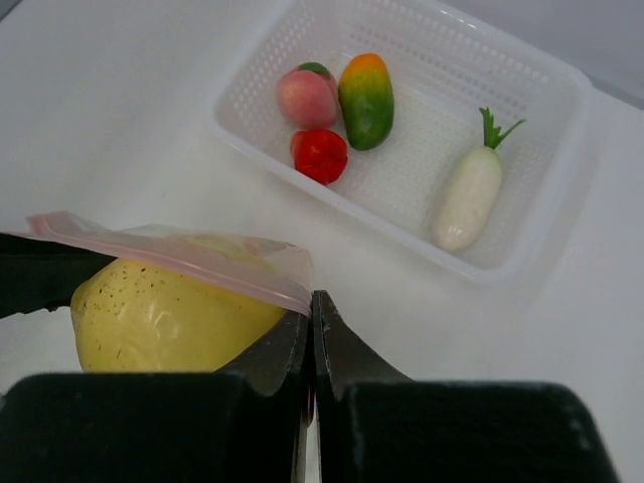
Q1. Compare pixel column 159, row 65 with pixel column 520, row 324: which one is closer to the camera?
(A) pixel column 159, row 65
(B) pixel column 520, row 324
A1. (B)

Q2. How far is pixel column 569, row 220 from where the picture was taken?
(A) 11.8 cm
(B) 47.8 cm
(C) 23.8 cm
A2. (B)

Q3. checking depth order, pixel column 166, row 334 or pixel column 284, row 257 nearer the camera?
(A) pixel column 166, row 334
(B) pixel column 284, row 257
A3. (A)

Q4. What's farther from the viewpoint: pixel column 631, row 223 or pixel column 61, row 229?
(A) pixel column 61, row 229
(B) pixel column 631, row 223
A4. (B)

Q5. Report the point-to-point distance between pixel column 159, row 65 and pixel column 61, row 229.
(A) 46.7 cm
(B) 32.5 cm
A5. (A)

